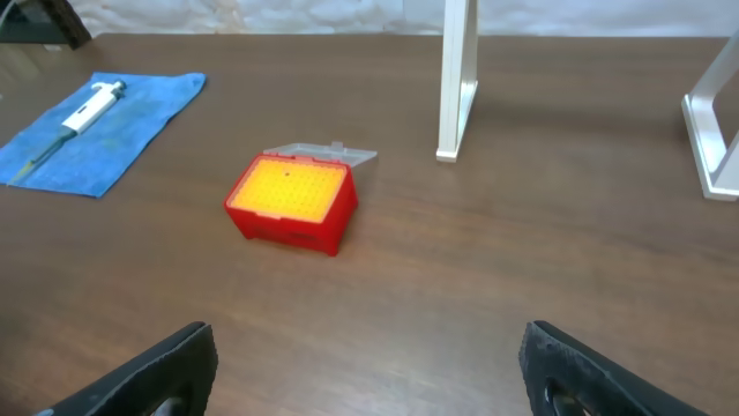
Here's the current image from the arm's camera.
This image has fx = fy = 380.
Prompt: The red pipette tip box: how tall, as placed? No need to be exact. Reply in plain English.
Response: I'd say 6 centimetres.

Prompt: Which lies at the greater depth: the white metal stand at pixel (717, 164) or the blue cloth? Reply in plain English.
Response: The blue cloth.

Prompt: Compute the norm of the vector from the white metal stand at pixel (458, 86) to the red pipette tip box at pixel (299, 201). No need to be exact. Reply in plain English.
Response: About 22 centimetres.

